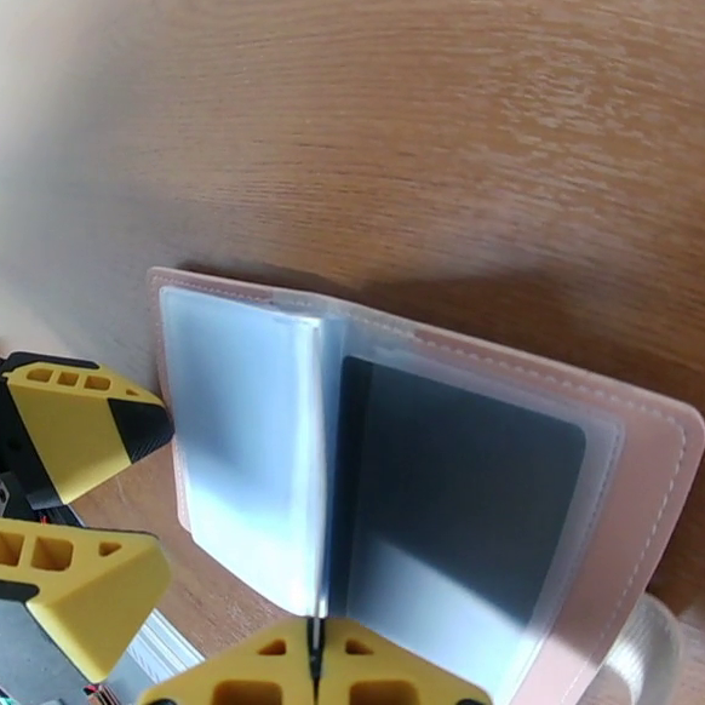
Where is the pink card holder near (655, 502) vertically relative to where my hand is pointing, in the wrist camera image in millimetres? Just the number. Use signs: + is up. 32
how much to nudge the hand left or right for the pink card holder near (655, 502)
Give it in millimetres. Just the number. Positive means left. -53
